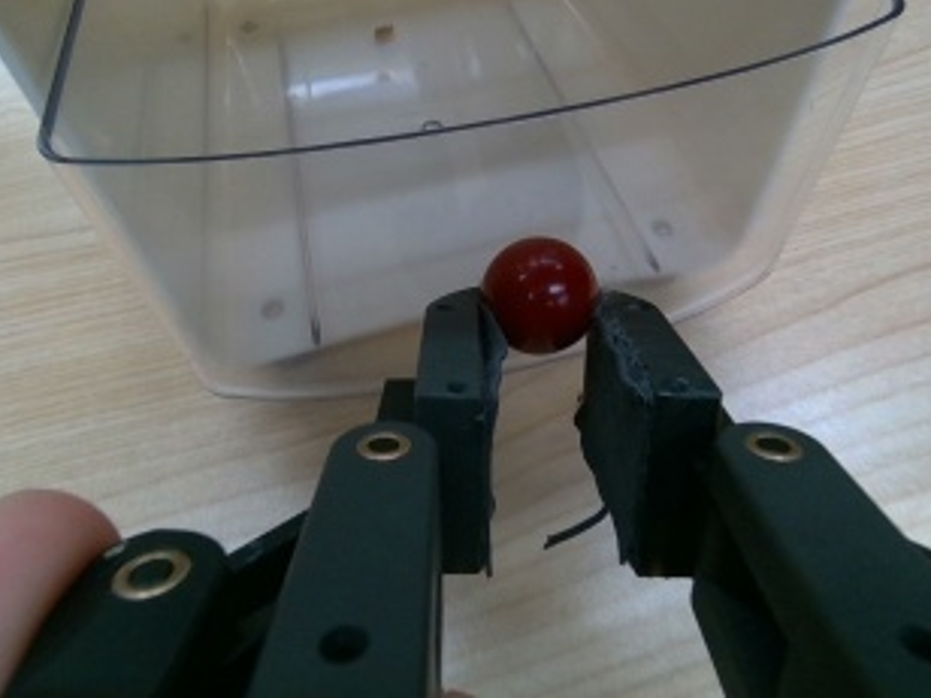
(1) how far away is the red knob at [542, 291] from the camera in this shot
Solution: 0.10m.
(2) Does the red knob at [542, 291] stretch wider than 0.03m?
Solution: No.
